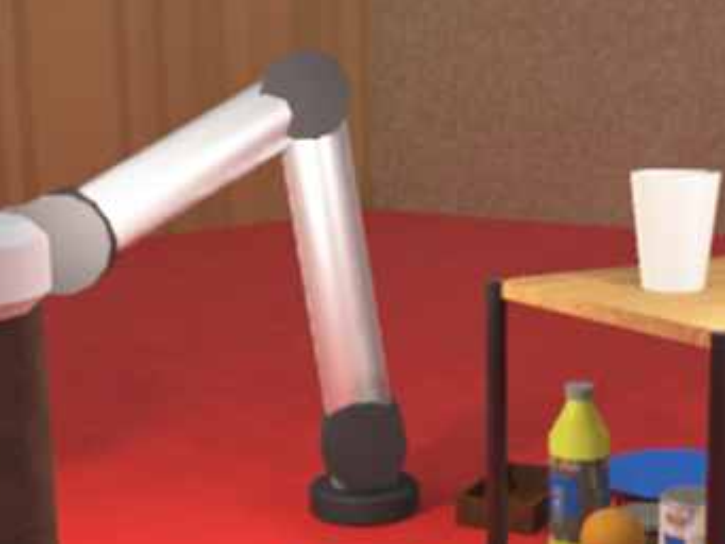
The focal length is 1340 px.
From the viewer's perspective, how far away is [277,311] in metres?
2.957

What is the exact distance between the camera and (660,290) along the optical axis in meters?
1.130

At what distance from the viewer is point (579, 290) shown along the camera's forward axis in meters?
1.147

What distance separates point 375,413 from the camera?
1512 millimetres

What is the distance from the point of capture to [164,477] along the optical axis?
5.712 ft

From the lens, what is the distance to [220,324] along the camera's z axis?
281.8 cm

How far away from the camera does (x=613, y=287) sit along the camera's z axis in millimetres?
1155
